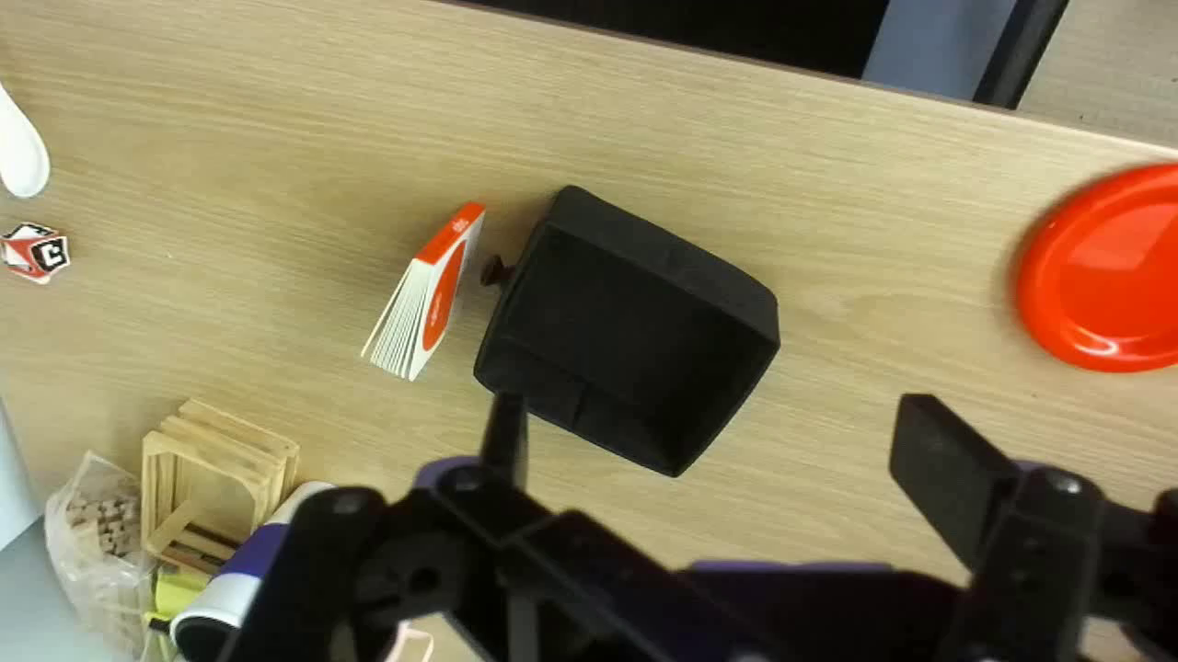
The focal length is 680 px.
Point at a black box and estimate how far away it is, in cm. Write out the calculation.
Location: (635, 316)
Opposite edges: (488, 264), (747, 398)
Apparent size = √((747 - 488)² + (398 - 264)²) = 292 px
Actual size ≈ 19.3 cm
Depth = focal length · actual size / apparent size = 680 · 19.3 / 292 = 44.9 cm
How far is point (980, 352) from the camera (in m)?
0.460
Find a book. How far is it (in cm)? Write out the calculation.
Location: (432, 293)
Opposite edges: (386, 371), (479, 205)
Apparent size = √((479 - 386)² + (371 - 205)²) = 190 px
Actual size ≈ 12.7 cm
Depth = focal length · actual size / apparent size = 680 · 12.7 / 190 = 45.5 cm
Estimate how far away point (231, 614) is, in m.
0.521
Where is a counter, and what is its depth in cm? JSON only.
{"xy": [874, 231], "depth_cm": 43.2}
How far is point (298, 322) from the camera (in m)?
0.545
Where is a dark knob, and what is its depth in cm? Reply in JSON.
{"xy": [497, 270], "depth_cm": 45.2}
